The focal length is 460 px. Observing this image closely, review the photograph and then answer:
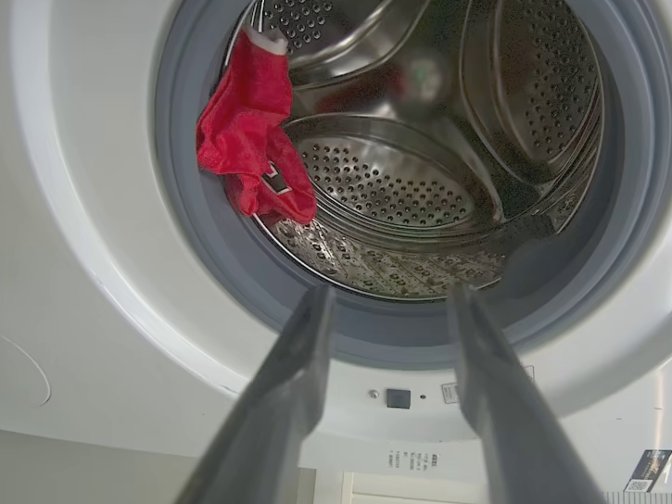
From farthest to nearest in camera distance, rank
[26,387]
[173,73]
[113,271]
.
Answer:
1. [26,387]
2. [113,271]
3. [173,73]

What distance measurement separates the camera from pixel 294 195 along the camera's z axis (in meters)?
0.451

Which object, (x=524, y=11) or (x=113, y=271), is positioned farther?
(x=524, y=11)

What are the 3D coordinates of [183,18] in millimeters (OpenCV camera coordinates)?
(-91, -142, 295)

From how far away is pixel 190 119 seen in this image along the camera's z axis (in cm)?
33.3

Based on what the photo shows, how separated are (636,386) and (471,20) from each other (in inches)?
19.09

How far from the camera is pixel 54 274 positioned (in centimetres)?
39.9

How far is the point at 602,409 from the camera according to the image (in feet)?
1.166

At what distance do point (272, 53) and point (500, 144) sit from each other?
1.307 feet

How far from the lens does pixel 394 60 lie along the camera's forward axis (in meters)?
0.643

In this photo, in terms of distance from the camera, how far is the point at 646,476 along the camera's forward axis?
38.8 cm

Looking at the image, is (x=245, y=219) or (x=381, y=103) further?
(x=381, y=103)

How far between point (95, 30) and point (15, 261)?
20.5 centimetres

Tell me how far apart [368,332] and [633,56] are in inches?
11.23

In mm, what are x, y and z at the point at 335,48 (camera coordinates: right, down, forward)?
(0, -283, 652)

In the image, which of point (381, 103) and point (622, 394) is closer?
point (622, 394)

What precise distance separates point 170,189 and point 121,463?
2.104 ft

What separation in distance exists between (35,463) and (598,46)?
0.783m

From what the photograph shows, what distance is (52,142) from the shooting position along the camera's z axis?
35.0 cm

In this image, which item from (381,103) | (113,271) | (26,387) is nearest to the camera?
(113,271)

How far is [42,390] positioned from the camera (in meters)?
0.489

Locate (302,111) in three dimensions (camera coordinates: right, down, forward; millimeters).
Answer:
(-49, -211, 711)

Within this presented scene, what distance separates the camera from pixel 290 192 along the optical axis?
0.448 m
